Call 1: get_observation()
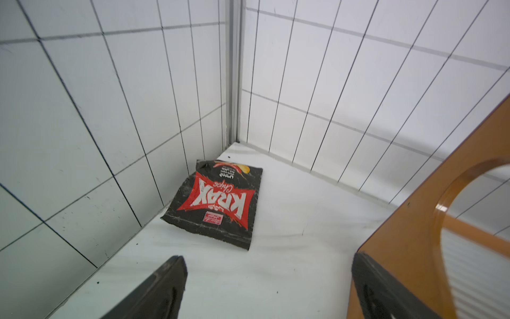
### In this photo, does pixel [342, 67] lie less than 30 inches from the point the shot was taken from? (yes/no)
Yes

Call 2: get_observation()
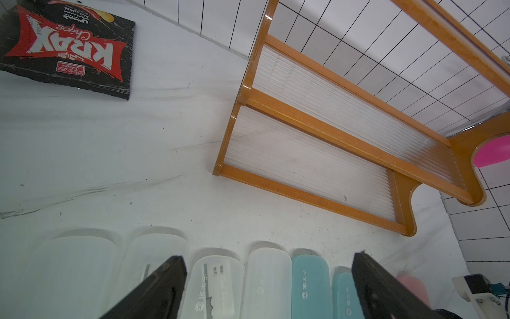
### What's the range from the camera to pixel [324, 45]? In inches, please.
19.2 inches

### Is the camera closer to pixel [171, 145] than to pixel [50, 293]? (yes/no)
No

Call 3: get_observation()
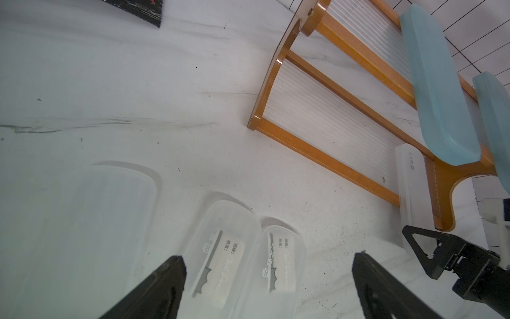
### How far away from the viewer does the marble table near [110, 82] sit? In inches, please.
8.7 inches

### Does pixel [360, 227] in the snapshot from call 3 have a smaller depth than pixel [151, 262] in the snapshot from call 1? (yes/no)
No

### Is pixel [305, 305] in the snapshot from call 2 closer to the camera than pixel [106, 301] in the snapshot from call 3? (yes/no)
No

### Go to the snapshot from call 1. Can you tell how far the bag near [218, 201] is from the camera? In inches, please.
13.4 inches

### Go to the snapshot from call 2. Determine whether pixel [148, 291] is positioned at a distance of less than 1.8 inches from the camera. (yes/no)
No

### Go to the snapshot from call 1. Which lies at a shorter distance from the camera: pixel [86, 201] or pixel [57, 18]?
Pixel [57, 18]

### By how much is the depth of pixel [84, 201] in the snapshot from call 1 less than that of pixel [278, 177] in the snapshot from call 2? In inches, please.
4.7 inches

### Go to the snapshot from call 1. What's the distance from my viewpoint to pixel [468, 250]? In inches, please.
7.8 inches

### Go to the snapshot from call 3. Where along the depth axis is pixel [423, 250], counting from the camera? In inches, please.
11.5 inches

